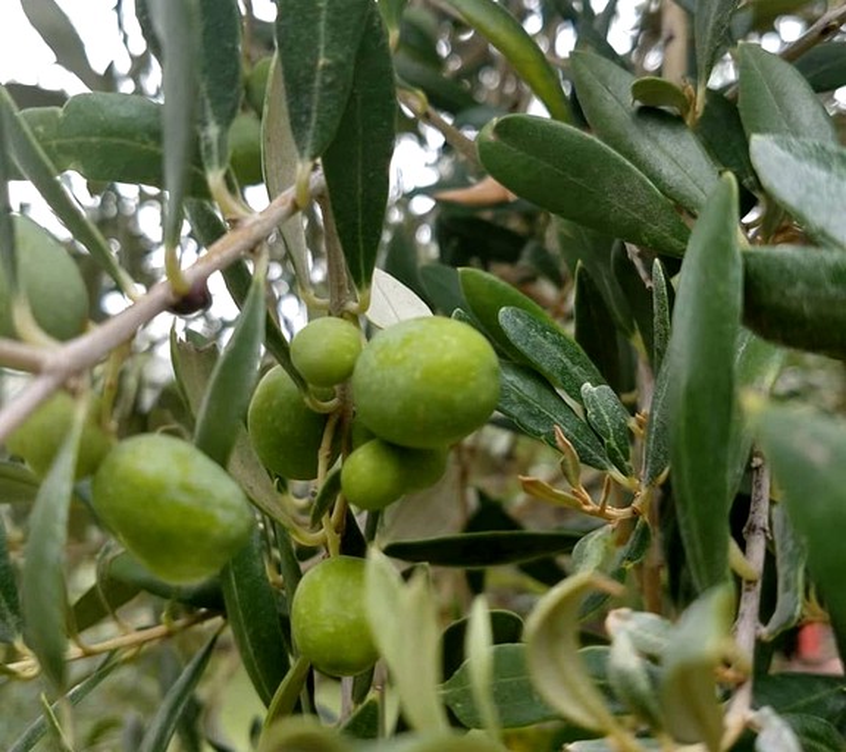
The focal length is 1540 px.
how long is the green leaf at pixel (707, 385) actually, not in the image
Report lengths in inches. Roughly is fine.
Answer: 2 inches
Estimate how far the unripe olive at pixel (172, 507) lies from the green leaf at pixel (707, 385) in the physical scene.
A: 3 inches
B: 2 inches
Answer: A
